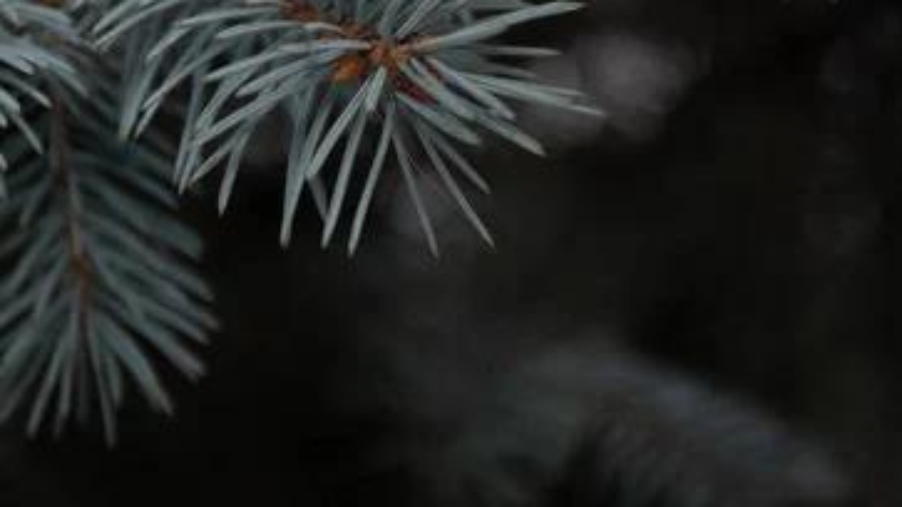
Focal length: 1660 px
how far away is the spruce branch near (324, 63) from the camera in this shot
(Unit: m) Round it. 0.21 m.
